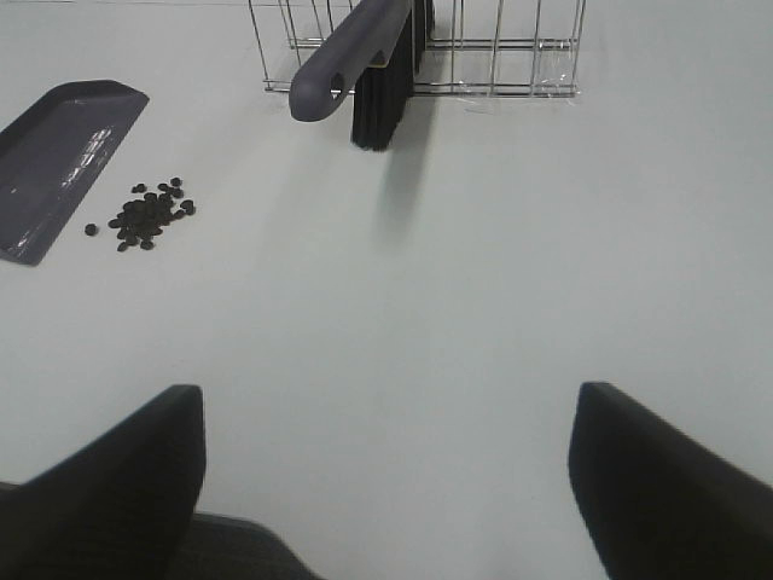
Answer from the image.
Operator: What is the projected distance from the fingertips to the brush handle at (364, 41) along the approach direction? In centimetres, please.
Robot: About 32.0 centimetres, forward only.
